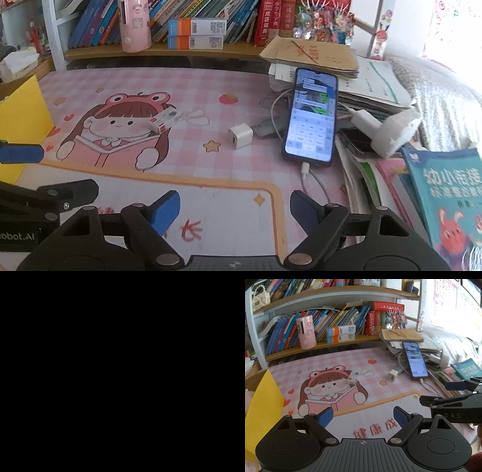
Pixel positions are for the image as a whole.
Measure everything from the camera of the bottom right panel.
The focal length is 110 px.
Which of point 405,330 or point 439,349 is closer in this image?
point 439,349

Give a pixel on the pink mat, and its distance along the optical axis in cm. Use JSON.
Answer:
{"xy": [336, 359], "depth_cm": 47.4}

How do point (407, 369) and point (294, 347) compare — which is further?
point (294, 347)

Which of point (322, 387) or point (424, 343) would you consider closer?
point (322, 387)

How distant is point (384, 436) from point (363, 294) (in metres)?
0.801

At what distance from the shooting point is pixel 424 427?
3.21 inches

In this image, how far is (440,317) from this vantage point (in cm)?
87.4

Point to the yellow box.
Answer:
(264, 407)

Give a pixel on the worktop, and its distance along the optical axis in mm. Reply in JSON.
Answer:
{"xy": [378, 361], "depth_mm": 462}

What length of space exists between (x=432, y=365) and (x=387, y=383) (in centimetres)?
21.9

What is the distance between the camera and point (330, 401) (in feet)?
0.965

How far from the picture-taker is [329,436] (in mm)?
64

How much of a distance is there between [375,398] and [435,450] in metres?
0.264

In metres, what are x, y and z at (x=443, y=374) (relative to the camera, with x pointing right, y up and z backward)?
(0.292, 0.025, -0.333)

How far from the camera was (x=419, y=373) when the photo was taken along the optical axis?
361mm

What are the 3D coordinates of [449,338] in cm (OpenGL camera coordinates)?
(89.9, 45.3, -84.3)

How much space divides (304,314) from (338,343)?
25.0 centimetres

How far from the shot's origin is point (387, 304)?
21.34 inches

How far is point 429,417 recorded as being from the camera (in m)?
0.253

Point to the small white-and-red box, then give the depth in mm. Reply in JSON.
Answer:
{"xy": [353, 378], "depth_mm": 350}

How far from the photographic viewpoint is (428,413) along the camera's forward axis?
26.1cm
